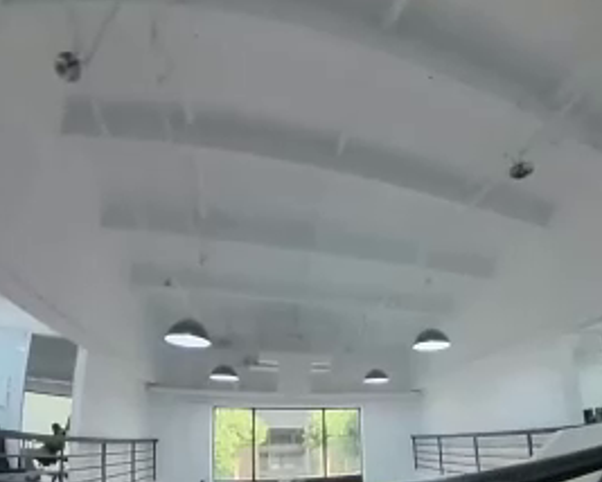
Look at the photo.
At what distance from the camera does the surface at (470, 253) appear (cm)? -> Around 454.7 cm.
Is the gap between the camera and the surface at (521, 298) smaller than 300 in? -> Yes.
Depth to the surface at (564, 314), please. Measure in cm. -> Around 315.8 cm.
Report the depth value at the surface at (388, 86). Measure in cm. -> Around 285.7 cm.
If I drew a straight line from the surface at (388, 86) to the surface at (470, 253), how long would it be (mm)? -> Around 2824 mm.
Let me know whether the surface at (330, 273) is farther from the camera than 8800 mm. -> No.
